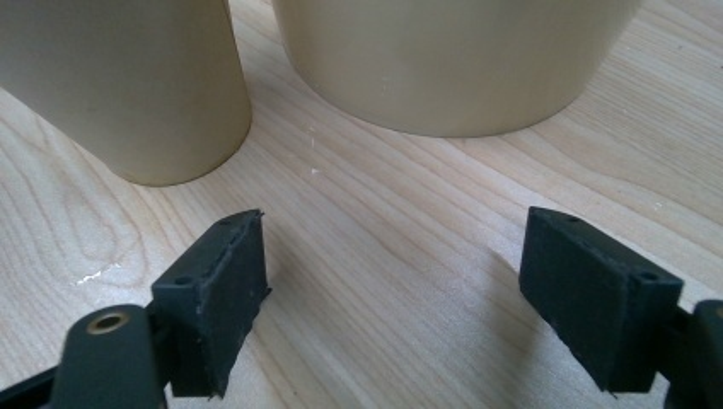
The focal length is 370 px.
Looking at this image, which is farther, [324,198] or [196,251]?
[324,198]

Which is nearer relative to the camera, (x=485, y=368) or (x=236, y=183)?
(x=485, y=368)

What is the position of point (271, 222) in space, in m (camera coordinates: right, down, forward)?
(-0.027, 0.006, 0.114)

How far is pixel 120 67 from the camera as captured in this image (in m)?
0.080

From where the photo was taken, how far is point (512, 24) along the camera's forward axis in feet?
0.303

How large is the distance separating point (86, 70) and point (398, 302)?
91 mm

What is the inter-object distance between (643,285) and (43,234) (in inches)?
5.94

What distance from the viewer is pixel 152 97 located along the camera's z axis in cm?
9.0

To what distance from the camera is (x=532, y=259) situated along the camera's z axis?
0.087m

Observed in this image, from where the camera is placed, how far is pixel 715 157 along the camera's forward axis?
0.126 metres

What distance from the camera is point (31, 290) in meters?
0.103

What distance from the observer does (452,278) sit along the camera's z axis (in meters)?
0.105

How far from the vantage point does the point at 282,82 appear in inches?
5.67

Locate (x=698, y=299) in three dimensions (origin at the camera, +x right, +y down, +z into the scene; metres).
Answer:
(0.093, 0.026, 0.102)

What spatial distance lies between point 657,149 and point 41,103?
0.182m

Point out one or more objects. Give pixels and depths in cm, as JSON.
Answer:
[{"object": "small beige cup", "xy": [128, 84], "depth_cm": 8.4}, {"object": "larger beige container", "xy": [452, 58], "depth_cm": 10.2}]

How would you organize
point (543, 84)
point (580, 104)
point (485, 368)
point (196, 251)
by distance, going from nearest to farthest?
point (196, 251), point (485, 368), point (543, 84), point (580, 104)

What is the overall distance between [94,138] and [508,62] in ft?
0.374
